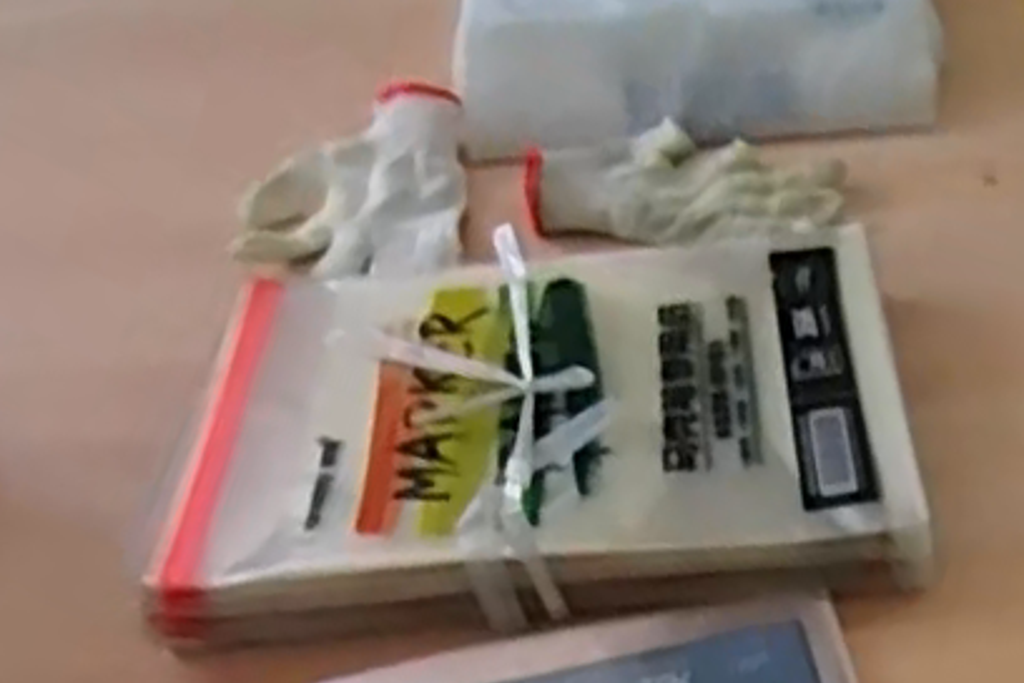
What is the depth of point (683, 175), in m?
0.847
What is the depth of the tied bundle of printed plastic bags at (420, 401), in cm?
69.0
